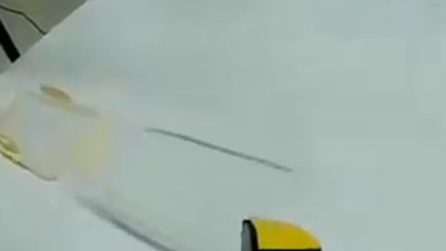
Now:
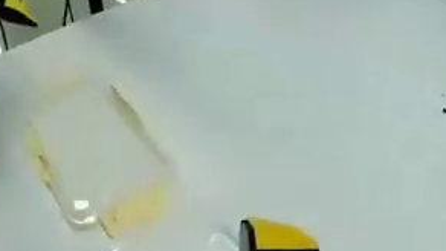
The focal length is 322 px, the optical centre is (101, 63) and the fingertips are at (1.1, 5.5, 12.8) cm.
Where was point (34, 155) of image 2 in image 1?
[1, 148]
